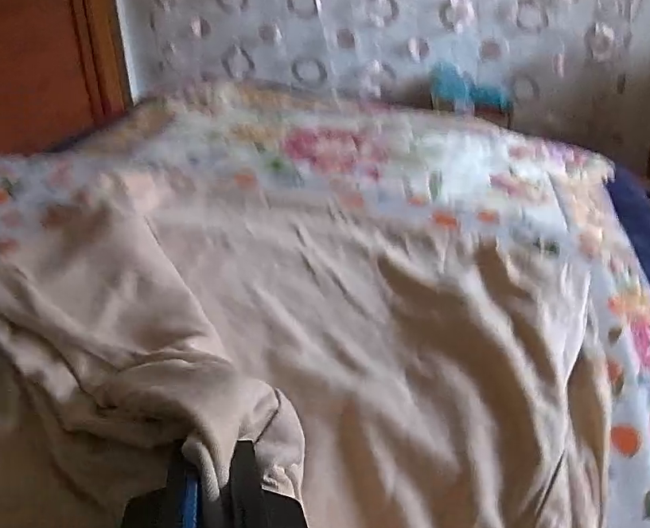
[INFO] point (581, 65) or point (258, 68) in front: point (581, 65)
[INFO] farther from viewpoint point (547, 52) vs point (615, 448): point (547, 52)
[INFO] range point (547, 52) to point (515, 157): 0.83 m
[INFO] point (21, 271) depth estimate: 0.27 m
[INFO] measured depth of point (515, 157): 1.24 m
